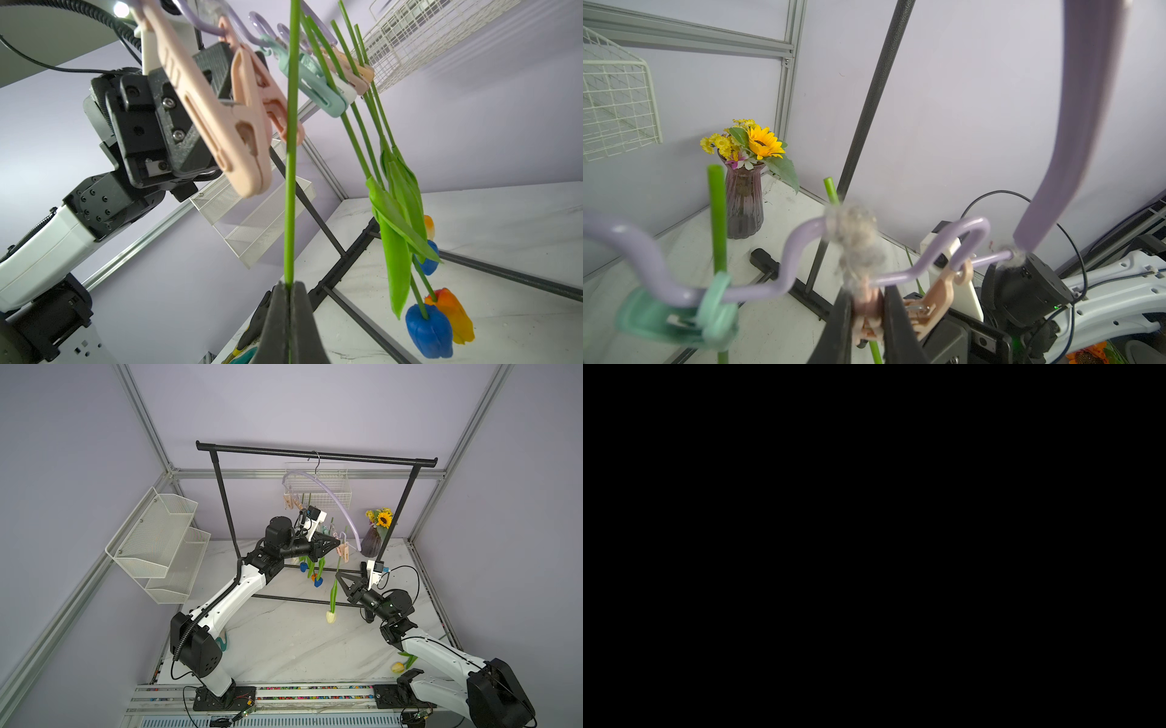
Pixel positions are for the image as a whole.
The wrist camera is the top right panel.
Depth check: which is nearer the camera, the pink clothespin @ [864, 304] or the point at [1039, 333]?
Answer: the pink clothespin @ [864, 304]
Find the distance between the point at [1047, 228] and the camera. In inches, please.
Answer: 3.4 in
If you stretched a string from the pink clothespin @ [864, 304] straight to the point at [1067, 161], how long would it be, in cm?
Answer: 8.9 cm
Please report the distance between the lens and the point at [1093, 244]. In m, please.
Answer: 0.581 m
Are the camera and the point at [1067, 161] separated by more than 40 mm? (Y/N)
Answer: Y
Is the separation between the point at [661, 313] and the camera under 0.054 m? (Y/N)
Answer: N
